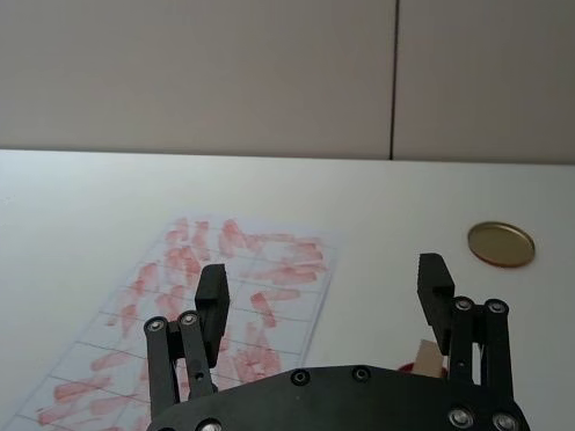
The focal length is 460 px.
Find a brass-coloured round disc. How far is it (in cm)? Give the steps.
Position in the image: (501, 245)
Opposite edges: (468, 239), (534, 249)
Apparent span = sqrt((534 - 468)^2 + (249 - 239)^2) = 67 px
True span: about 6.5 cm
Depth = focal length * true span / apparent span = 460 * 6.5 / 67 = 44.6 cm
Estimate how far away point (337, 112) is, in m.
0.607
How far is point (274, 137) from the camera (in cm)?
64.1
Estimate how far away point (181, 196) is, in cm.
57.5
